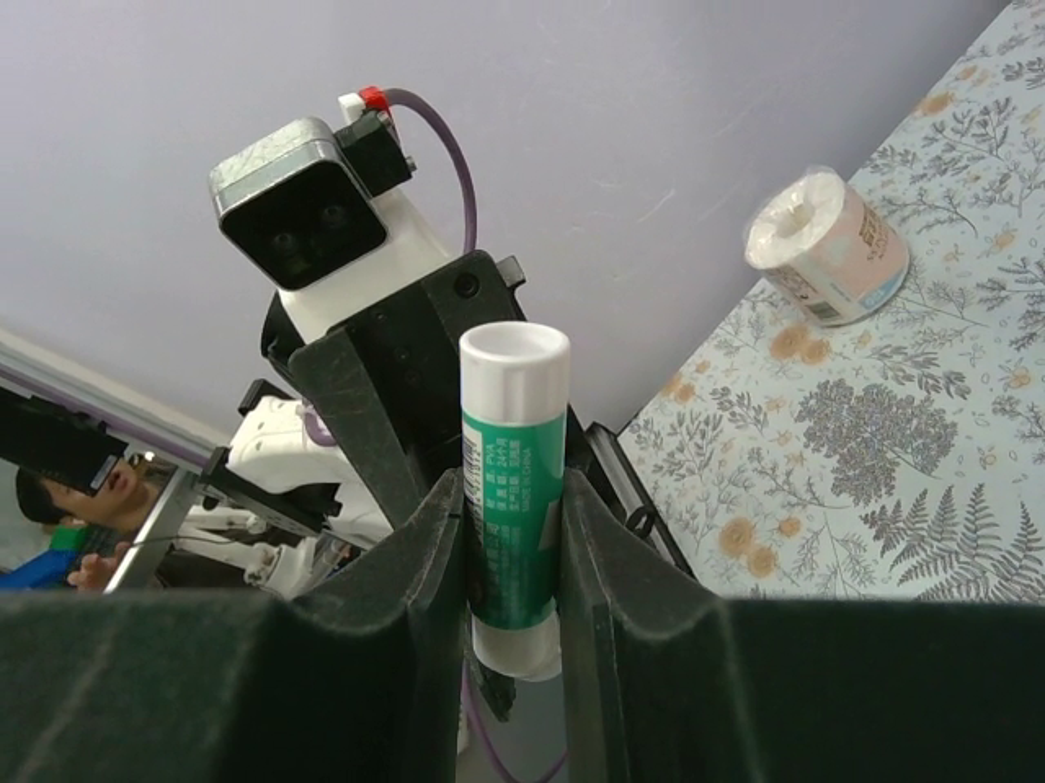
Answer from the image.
Of the small white cap at pixel (513, 359) and the tape roll at pixel (818, 243), the shallower in depth is the small white cap.
The small white cap at pixel (513, 359) measures 0.7 inches across.
Measured along its longest side, the tape roll at pixel (818, 243) is about 5.7 inches.
The 3D distance between the small white cap at pixel (513, 359) and the tape roll at pixel (818, 243) comes to 21.1 inches.
